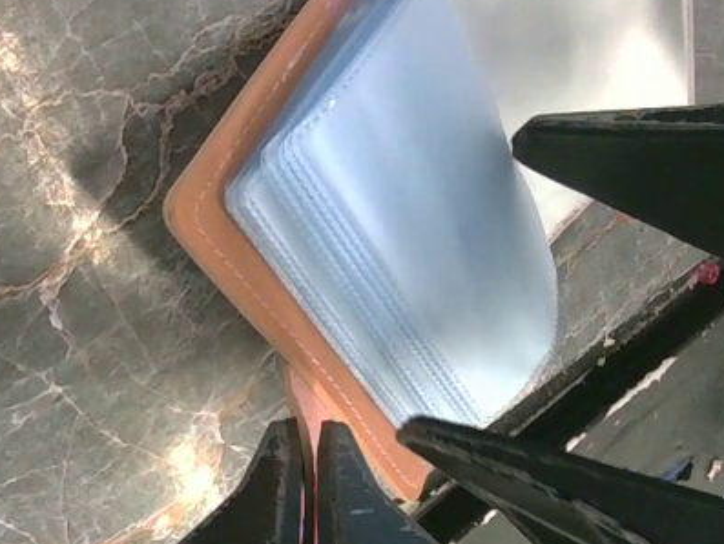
Query: Camera-to-point at (42, 422) range?
Result: Around 151 mm.
Query: Please verify whether the lens is less than 200 mm from the point at (236, 276).
Result: yes
Query: How far does the camera sit from the point at (480, 316)?
Result: I'd estimate 184 mm.
Query: Measure how far the point at (278, 28) and the point at (480, 316) are from each other.
Result: It comes to 77 mm.
Query: The point at (248, 6) and the point at (706, 282): how much farther off is the second one?
Result: By about 178 mm.
Query: Depth estimate for the point at (382, 179), please.
Result: I'd estimate 156 mm.
Query: How far away from the viewer does the point at (278, 28) sit?
Result: 162 mm.
